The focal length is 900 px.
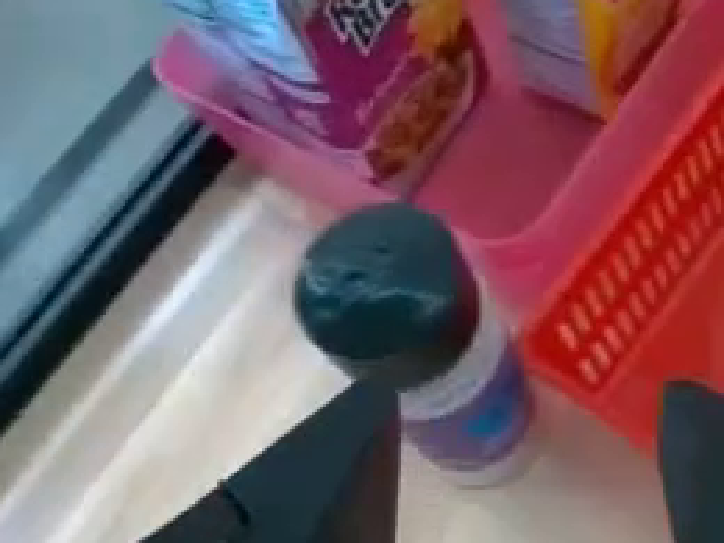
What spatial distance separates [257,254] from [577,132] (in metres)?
0.144

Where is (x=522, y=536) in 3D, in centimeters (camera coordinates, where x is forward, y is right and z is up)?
(29.5, 5.3, -8.7)

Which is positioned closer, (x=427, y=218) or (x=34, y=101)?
(x=427, y=218)

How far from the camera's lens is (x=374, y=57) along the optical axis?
0.318 meters

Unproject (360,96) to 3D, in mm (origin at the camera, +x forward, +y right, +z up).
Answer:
(319, 0, 62)

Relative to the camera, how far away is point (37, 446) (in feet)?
1.261

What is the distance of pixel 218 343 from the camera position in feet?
1.235

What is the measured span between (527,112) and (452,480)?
0.516 feet

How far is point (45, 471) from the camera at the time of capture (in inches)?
14.84

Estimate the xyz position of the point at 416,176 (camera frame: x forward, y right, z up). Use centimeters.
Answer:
(36.9, 2.3, 3.9)

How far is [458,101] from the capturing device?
0.368 m

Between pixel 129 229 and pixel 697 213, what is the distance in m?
0.238

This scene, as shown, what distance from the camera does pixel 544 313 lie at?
0.263 metres

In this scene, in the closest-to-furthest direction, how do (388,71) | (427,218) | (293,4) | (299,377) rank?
(427,218), (293,4), (388,71), (299,377)

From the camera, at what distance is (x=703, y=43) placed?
28.7 cm

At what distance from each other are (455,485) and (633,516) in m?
0.061

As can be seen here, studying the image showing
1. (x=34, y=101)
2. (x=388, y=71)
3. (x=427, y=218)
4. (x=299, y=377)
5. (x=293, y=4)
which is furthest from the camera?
(x=34, y=101)

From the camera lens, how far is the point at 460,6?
13.58 inches

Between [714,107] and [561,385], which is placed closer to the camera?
[561,385]

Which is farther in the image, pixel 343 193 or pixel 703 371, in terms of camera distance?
pixel 343 193

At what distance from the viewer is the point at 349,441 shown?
87mm

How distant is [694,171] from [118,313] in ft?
0.815

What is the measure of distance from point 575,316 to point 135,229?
0.210 m
